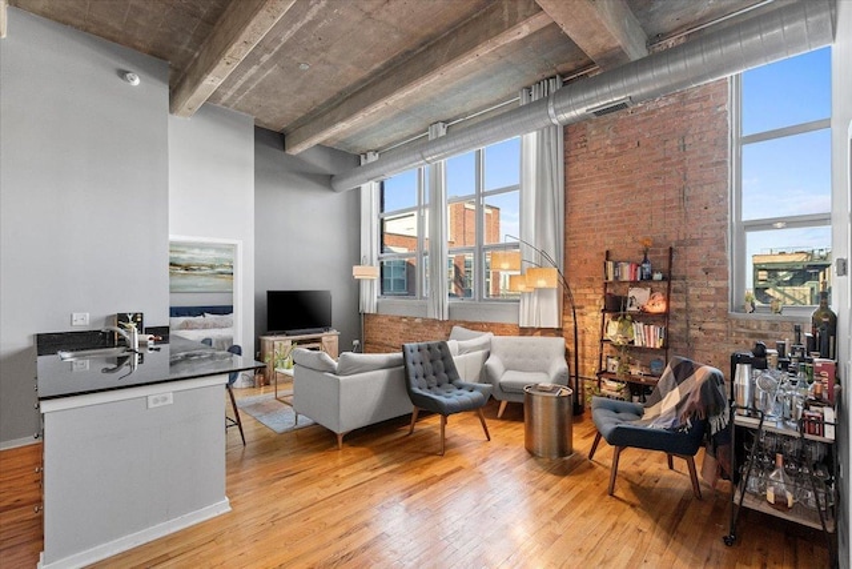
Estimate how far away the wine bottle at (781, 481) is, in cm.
238.5
